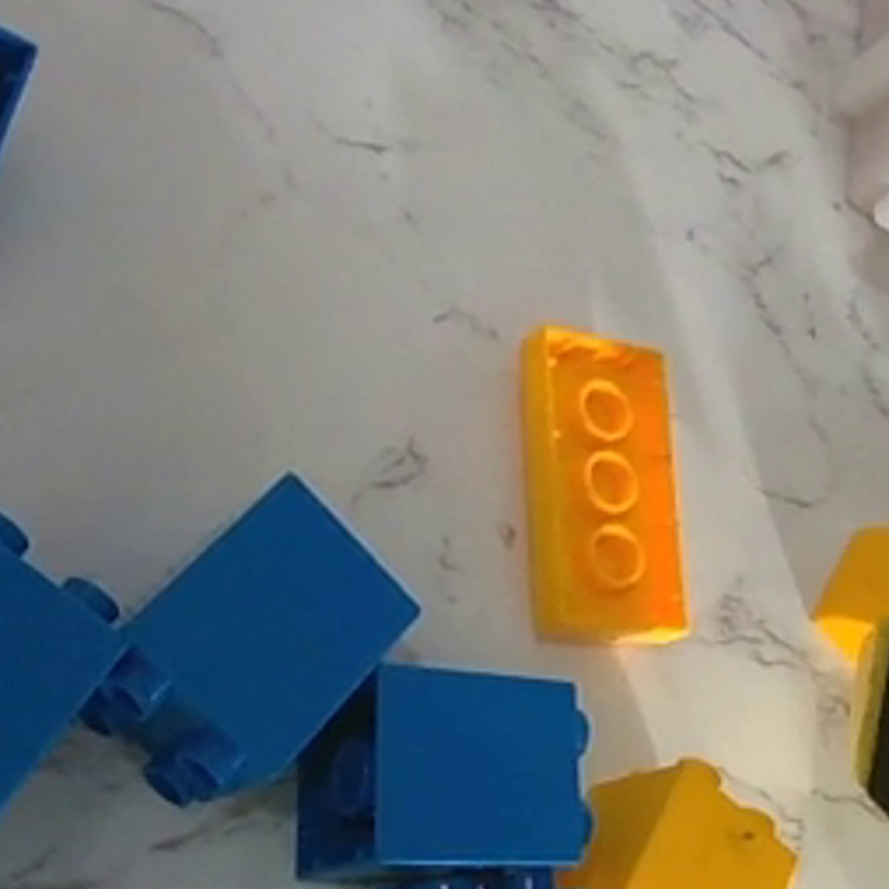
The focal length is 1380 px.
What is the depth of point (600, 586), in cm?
27.5
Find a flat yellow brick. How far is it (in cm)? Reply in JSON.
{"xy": [603, 484], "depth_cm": 28.7}
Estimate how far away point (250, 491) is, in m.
0.25
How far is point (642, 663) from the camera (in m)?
0.29
